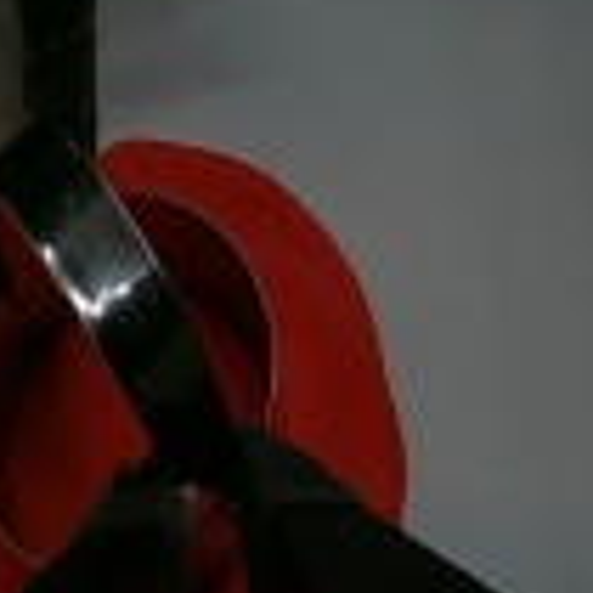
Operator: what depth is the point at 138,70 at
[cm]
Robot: Roughly 20.4 cm.
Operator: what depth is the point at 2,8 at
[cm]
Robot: Roughly 21.0 cm.
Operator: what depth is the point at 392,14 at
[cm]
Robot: Roughly 21.1 cm.
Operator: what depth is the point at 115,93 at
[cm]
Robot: Roughly 20.2 cm.
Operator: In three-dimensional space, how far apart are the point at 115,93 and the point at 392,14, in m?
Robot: 0.064 m or so.
